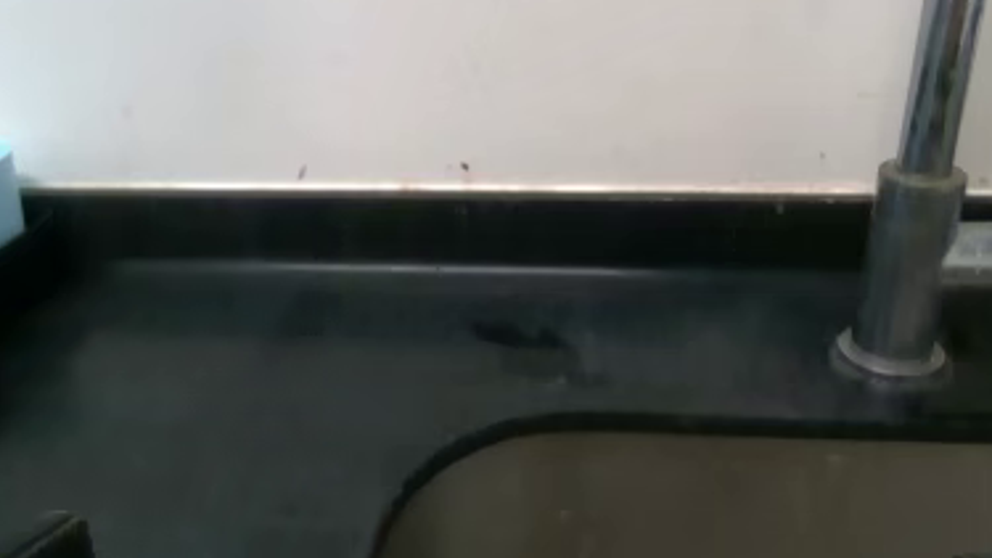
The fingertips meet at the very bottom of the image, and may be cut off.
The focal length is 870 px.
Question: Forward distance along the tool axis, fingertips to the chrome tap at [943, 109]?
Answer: Approx. 31.4 cm.

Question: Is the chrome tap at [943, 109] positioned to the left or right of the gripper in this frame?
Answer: Going by the photo, right.

